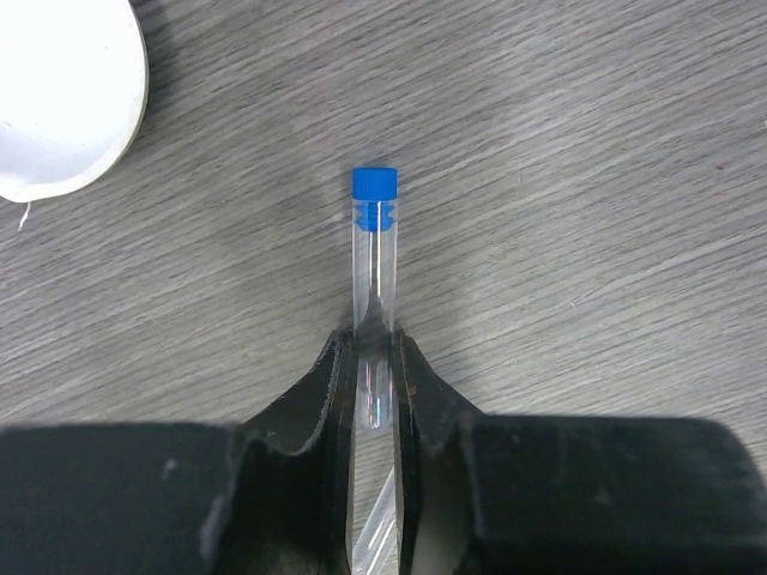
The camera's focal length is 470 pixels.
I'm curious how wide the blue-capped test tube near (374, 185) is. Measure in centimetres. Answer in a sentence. In reality, the blue-capped test tube near (374, 185) is 1.2 cm wide.
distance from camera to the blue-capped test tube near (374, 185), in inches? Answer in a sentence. In camera coordinates, the blue-capped test tube near (374, 185) has a depth of 5.1 in.
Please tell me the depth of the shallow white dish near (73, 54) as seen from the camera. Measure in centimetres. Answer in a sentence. Seen from the camera, the shallow white dish near (73, 54) lies at a depth of 11.8 cm.
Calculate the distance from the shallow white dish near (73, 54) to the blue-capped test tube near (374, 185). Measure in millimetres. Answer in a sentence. Measured in 3D, the distance from the shallow white dish near (73, 54) to the blue-capped test tube near (374, 185) is 83 mm.
